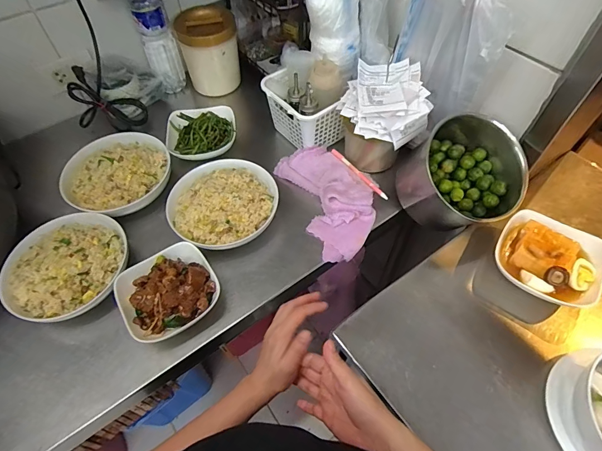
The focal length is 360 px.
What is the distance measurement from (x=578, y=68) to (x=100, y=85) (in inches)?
34.51

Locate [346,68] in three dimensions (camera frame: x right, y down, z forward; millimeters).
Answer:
(91, -315, 734)

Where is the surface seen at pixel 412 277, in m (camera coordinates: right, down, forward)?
(0.187, 0.088, 0.617)

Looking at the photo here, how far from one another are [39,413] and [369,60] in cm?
80.2

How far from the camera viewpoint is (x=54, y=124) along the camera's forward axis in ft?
2.78

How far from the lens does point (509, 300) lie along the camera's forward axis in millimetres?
597

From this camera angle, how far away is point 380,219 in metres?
0.69

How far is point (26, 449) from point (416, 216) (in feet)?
2.31

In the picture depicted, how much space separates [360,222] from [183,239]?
321mm

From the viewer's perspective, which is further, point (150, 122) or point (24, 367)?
point (150, 122)

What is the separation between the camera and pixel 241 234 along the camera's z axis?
64.3 cm

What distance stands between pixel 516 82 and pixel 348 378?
569 mm

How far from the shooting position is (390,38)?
2.482ft

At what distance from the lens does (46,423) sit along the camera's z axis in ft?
1.62

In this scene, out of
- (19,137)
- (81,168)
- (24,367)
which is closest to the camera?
(24,367)

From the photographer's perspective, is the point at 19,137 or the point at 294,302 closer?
the point at 294,302

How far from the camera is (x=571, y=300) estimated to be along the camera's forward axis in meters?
0.56

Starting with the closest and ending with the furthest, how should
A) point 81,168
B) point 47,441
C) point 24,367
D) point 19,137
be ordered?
point 47,441 < point 24,367 < point 81,168 < point 19,137

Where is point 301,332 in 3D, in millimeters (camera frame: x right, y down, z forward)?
(1, 134, 454)

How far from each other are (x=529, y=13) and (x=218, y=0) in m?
0.69

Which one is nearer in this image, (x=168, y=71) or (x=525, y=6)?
(x=525, y=6)

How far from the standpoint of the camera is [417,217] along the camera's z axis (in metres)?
0.70

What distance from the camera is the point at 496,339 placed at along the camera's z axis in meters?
0.56
